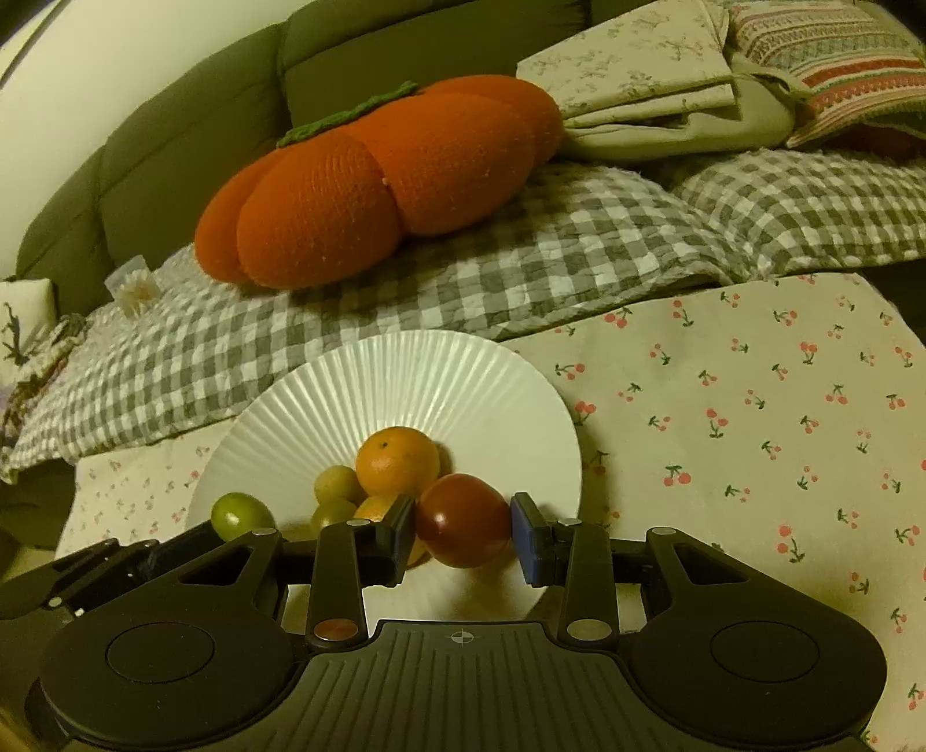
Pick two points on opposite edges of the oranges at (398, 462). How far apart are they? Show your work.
Physical size ≈ 4.2 cm
Endpoints: (355, 461), (440, 463)
Size in the image = √((440 − 355)² + (463 − 461)²) = 85 px
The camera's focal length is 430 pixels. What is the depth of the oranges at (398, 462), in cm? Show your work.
Depth = focal length × physical size ÷ size in the image = 430 × 4.2 ÷ 85 = 21.2 cm
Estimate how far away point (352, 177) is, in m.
0.249
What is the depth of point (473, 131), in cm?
24.8
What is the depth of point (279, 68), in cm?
59.2
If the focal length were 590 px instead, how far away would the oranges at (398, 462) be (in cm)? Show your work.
Depth = focal length × physical size ÷ size in the image = 590 × 4.2 ÷ 85 = 29.2 cm
